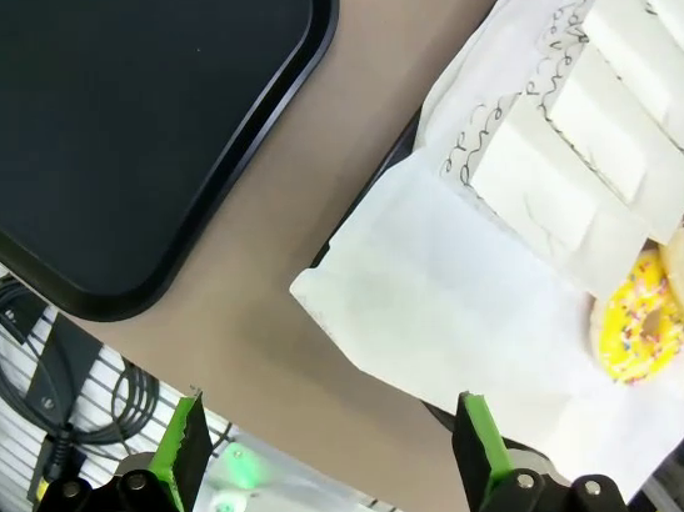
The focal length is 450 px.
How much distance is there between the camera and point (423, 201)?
0.242 m

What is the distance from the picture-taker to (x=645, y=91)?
0.664ft

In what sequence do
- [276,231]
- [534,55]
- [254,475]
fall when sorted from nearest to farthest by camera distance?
1. [534,55]
2. [276,231]
3. [254,475]

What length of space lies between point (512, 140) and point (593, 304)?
0.144 metres

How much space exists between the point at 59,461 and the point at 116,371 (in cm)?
16.3

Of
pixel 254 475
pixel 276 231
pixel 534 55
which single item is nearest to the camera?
pixel 534 55

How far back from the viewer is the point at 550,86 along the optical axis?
0.655 ft

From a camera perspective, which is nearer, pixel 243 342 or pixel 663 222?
pixel 663 222

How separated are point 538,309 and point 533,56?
15.7 centimetres

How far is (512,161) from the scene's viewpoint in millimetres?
203

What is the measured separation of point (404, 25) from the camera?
23.6 cm

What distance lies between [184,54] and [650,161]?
0.270 metres

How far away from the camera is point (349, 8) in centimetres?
23.1

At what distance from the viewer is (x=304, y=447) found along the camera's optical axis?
302mm

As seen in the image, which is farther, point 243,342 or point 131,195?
point 243,342

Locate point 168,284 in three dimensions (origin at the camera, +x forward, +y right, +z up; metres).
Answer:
(0.258, -0.104, -0.016)

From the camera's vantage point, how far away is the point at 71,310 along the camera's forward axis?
0.254 meters

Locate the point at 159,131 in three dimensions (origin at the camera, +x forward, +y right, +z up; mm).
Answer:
(240, -104, 73)

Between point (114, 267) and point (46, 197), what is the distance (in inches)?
2.57

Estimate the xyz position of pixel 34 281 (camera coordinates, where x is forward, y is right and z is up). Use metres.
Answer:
(0.246, -0.199, -0.014)

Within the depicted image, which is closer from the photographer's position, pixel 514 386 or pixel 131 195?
pixel 131 195

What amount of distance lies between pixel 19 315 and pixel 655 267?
573 mm

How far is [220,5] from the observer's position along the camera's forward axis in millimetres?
224
